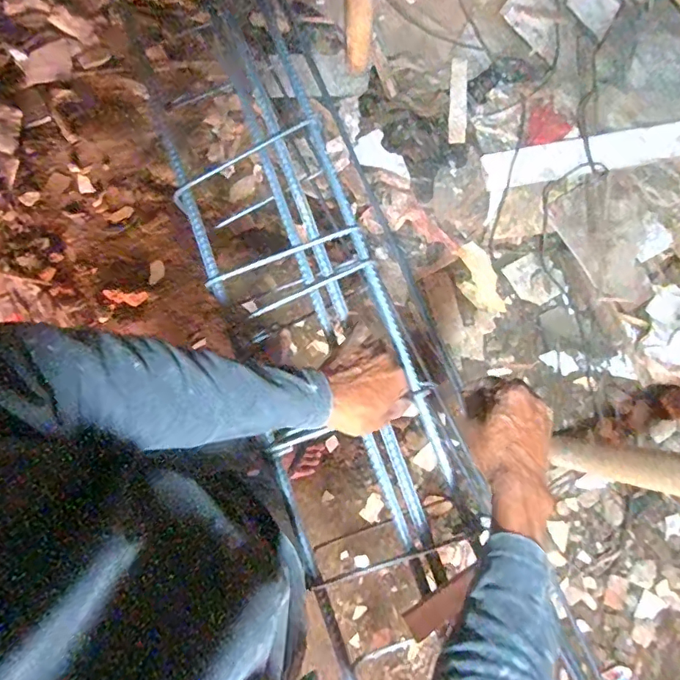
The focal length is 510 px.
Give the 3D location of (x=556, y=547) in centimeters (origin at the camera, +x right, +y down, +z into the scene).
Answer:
(54.3, 51.9, 130.1)

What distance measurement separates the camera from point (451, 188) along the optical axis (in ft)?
4.614

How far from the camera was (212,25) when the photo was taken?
5.319ft

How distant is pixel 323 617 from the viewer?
0.605m

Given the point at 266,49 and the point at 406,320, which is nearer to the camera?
the point at 406,320

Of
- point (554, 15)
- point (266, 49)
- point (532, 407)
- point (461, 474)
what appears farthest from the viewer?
point (266, 49)

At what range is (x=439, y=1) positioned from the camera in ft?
4.946

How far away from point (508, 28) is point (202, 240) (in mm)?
1240

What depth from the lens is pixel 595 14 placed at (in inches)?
57.41

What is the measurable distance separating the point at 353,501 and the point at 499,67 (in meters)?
1.248

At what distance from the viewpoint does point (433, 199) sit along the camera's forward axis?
1.416m

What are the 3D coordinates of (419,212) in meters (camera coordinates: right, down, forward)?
(0.225, -0.364, 1.431)

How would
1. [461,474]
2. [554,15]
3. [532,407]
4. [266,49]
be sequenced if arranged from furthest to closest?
[266,49]
[554,15]
[461,474]
[532,407]

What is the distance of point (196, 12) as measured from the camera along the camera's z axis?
1625 mm

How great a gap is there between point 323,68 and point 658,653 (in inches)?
73.40

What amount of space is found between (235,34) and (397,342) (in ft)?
4.912

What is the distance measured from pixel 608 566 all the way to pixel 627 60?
1.388m

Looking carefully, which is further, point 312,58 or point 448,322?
point 312,58

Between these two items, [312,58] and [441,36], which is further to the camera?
[312,58]

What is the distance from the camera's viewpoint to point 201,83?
1.581 meters

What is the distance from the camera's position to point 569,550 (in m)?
1.299

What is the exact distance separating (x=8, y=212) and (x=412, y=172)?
1159mm

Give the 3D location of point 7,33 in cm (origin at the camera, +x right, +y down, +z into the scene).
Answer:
(-105.6, -97.5, 156.1)
